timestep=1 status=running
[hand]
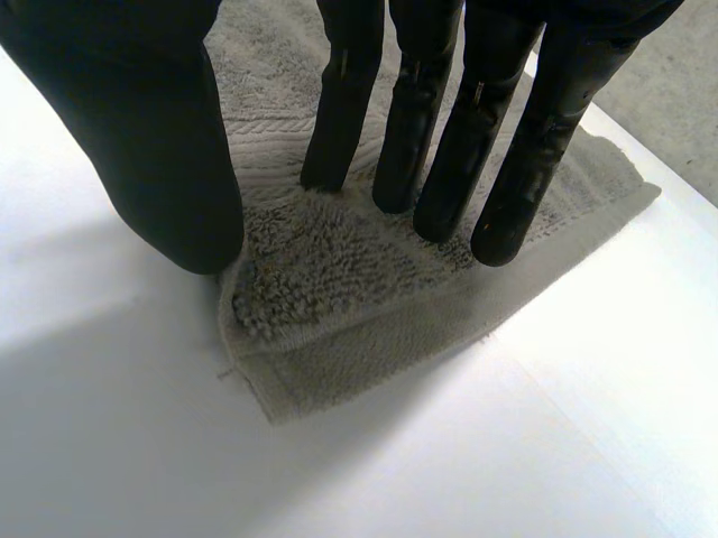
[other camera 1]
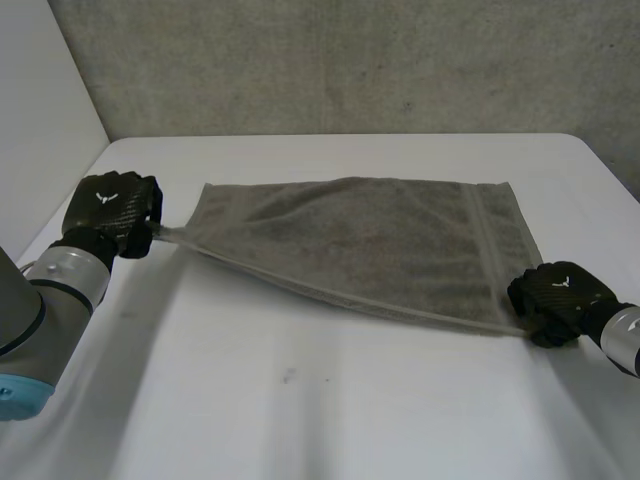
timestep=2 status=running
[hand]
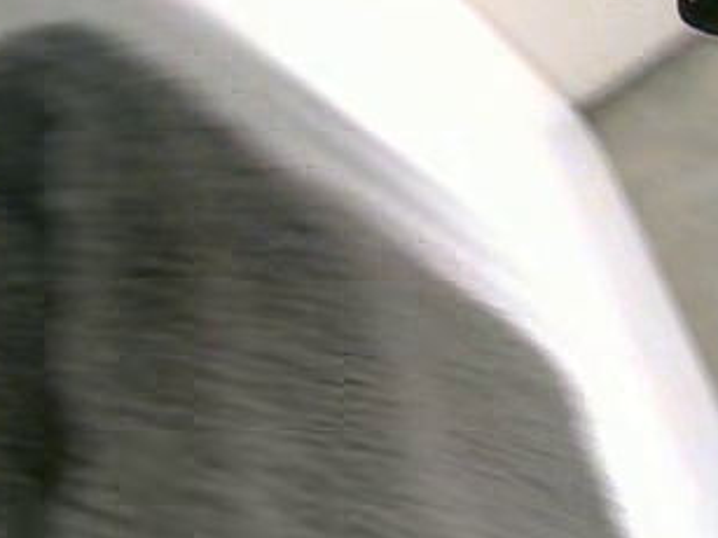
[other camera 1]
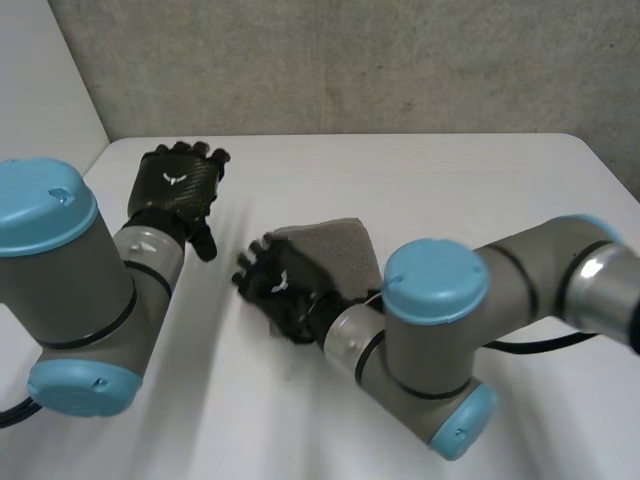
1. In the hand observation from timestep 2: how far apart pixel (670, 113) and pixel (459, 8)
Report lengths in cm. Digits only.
23.3
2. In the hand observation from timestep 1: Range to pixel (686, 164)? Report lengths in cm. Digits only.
54.0
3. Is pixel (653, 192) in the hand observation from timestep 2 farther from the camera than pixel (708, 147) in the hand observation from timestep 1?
Yes
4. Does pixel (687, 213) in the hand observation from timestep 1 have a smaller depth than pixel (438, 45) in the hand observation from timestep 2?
Yes
